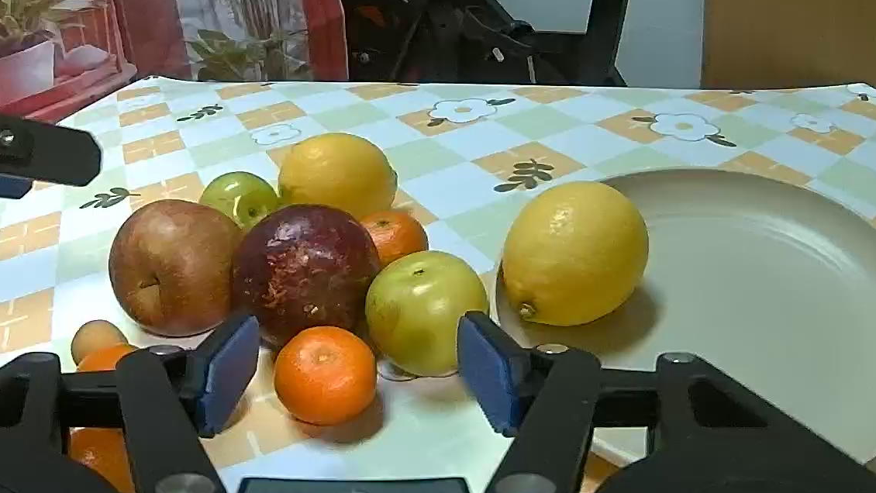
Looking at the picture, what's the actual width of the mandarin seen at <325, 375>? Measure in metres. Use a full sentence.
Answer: The real width of the mandarin seen at <325, 375> is roughly 0.038 m.
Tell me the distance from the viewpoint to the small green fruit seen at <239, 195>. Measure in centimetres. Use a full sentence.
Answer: The small green fruit seen at <239, 195> sits 29.6 cm from the camera.
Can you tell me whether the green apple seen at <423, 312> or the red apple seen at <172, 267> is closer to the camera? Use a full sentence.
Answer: From the camera's viewpoint, the closer of the green apple seen at <423, 312> and the red apple seen at <172, 267> is the green apple.
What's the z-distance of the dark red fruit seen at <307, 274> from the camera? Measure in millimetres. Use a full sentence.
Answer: The dark red fruit seen at <307, 274> has a depth from the camera of 215 mm.
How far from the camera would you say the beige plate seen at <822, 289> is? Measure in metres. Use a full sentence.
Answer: From the lens, the beige plate seen at <822, 289> is about 0.193 m away.
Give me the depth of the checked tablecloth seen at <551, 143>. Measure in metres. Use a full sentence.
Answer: From where the picture was taken, the checked tablecloth seen at <551, 143> is about 0.390 m away.
